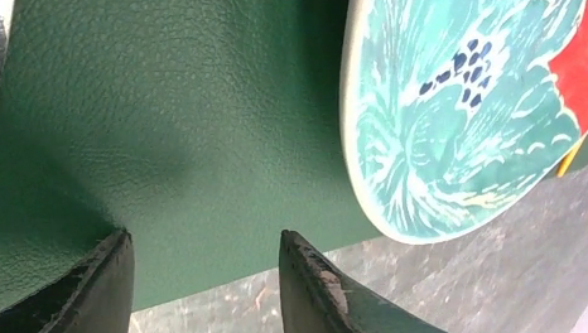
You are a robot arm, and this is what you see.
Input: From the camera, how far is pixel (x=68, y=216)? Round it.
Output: Looks like 13 centimetres.
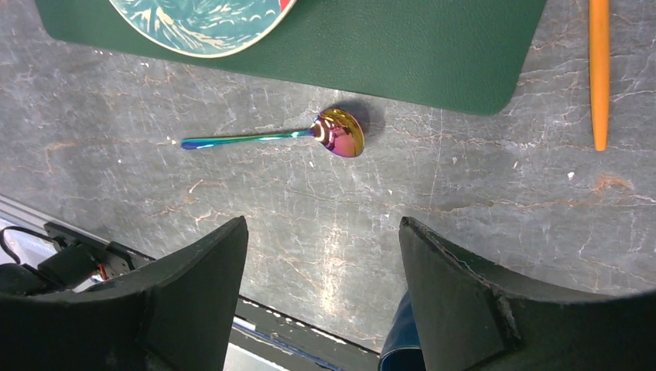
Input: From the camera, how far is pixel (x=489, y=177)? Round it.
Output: Looks like 24 centimetres.
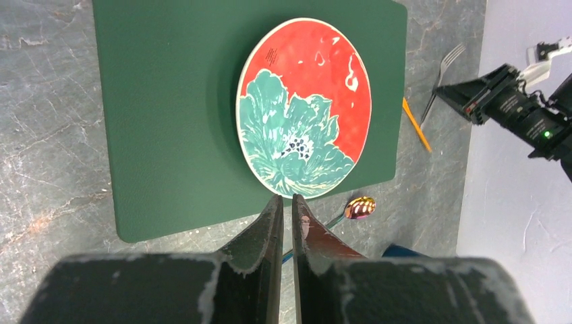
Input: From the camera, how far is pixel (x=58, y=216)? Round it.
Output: Looks like 24 centimetres.
